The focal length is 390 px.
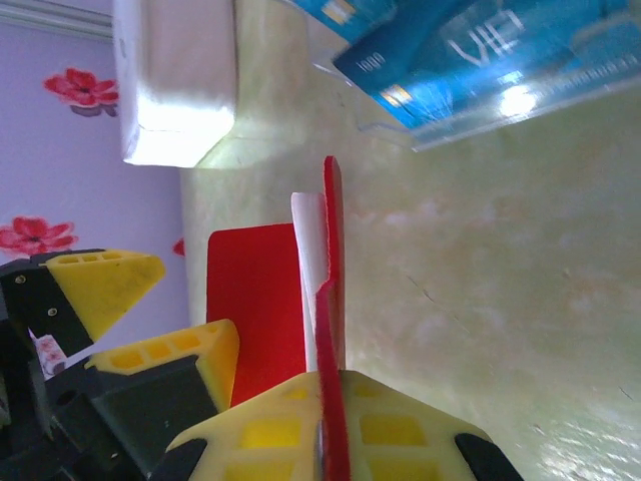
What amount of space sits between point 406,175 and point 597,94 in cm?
8.5

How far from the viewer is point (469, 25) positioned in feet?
0.36

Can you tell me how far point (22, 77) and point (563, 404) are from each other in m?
0.85

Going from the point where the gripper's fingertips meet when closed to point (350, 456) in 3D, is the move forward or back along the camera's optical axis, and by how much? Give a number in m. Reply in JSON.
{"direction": "back", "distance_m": 0.034}

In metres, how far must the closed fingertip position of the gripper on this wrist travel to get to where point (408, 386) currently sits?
0.11

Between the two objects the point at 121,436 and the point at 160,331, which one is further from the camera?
the point at 160,331

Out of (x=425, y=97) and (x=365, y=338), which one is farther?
(x=365, y=338)

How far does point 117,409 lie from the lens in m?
0.13

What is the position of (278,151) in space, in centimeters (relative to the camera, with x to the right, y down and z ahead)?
(-3.6, -7.1, 31.2)

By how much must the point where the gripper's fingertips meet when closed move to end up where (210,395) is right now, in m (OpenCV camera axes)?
(-0.047, 0.026, 0.063)

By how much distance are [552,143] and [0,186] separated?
0.77m

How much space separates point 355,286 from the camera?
22.6cm

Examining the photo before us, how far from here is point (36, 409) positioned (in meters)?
0.15

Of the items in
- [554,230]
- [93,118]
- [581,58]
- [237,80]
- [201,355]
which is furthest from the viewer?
[93,118]

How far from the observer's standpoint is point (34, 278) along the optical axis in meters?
0.21

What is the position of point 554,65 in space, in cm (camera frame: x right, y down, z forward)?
(6.6, -5.0, 11.1)

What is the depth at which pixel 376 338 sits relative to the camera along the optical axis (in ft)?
0.69

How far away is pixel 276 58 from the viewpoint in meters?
0.31

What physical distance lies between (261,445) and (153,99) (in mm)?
361

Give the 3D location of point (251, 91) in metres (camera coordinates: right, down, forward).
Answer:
(-0.066, -0.138, 0.358)

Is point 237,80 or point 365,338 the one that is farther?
point 237,80

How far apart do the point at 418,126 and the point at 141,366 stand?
144 mm

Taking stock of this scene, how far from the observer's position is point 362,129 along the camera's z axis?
0.706ft

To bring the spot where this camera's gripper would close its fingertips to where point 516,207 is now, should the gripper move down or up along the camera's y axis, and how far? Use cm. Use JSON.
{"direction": "up", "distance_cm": 4.8}

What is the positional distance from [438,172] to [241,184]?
0.849 ft

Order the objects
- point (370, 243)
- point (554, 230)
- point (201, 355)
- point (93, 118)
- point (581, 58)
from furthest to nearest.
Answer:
point (93, 118) → point (370, 243) → point (201, 355) → point (554, 230) → point (581, 58)

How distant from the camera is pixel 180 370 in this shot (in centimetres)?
14.6
